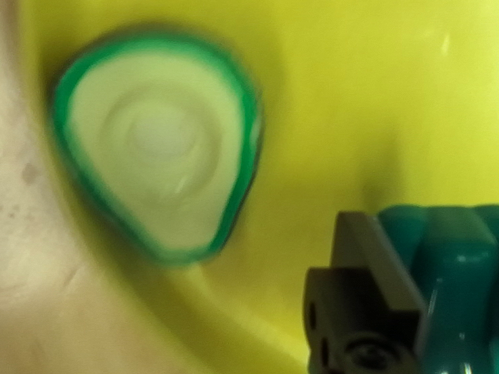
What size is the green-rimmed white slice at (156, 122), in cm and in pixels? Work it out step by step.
Real size ≈ 5.3 cm
Endpoints: (85, 51), (240, 205)
Size in the image = √((240 − 85)² + (205 − 51)²) = 218 px
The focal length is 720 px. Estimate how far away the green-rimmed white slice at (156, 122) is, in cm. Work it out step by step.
Distance = focal length × real size / size in the image = 720 × 5.3 / 218 = 17.5 cm
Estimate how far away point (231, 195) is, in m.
0.18
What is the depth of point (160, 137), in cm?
17.2
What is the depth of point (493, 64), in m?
0.18
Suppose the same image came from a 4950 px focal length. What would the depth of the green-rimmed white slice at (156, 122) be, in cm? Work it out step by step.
Distance = focal length × real size / size in the image = 4950 × 5.3 / 218 = 120.3 cm
